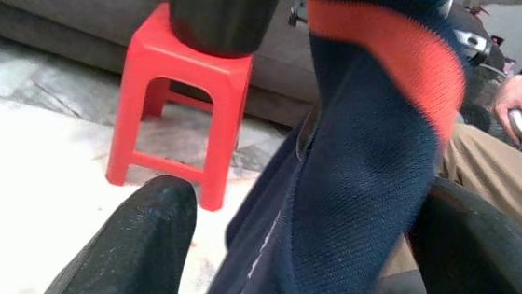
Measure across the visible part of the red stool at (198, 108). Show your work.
Real size ≈ 28.1 cm
Edges: (121, 92), (240, 118)
Apparent size = √((240 - 121)² + (118 - 92)²) = 122 px
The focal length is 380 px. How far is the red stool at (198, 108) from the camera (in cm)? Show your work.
Distance = focal length · real size / apparent size = 380 · 28.1 / 122 = 87.5 cm
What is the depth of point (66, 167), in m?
1.011
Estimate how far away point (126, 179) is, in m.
1.040
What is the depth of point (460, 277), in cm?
7.3
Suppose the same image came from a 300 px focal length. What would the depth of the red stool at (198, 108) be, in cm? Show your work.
Distance = focal length · real size / apparent size = 300 · 28.1 / 122 = 69.1 cm
